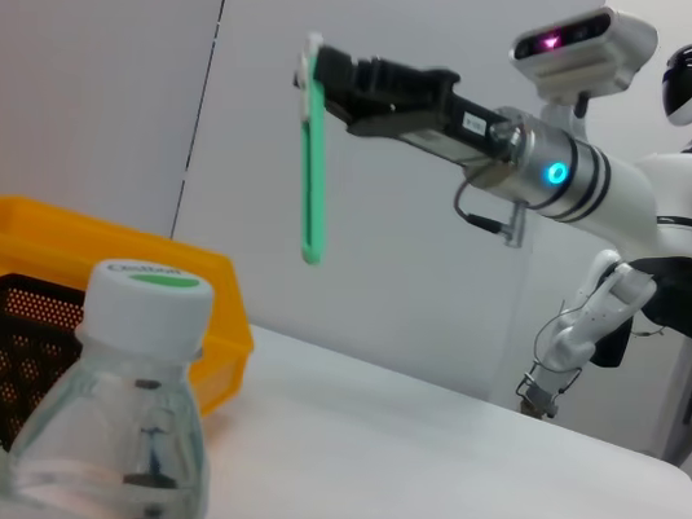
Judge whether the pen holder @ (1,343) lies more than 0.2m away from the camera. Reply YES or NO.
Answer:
YES
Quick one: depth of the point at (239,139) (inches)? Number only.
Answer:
35.3
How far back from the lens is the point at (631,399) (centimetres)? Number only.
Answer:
256.1
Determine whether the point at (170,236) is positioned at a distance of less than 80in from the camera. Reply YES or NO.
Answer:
YES
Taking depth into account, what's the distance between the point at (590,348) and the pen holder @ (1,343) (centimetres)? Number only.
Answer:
179.2
